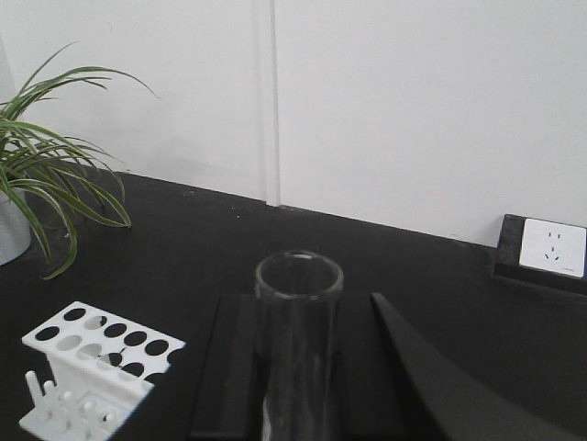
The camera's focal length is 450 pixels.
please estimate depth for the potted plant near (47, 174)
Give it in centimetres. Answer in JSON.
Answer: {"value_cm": 78.2}
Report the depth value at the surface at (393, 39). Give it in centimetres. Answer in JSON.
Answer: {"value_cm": 73.3}
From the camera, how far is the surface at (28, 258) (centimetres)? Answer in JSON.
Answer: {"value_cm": 77.4}
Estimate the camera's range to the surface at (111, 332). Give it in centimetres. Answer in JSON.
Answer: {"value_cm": 48.3}
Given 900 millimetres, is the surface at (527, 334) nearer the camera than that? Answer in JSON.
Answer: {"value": true}
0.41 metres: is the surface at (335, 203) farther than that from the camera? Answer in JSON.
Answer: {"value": true}
